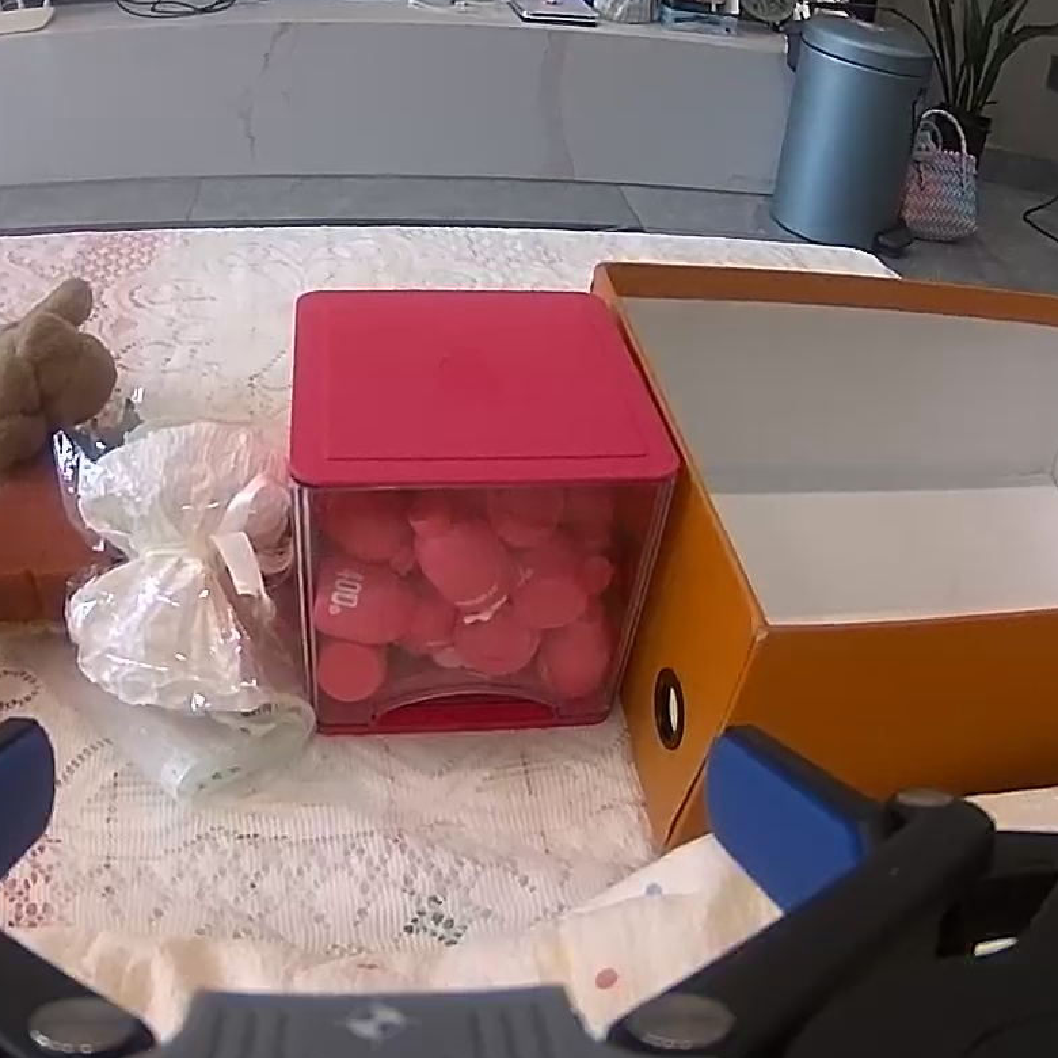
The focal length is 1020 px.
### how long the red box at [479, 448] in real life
6.6 in

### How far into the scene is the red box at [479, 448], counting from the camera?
12.3 in

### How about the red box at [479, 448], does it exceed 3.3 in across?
Yes

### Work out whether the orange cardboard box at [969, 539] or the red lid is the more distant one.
The orange cardboard box

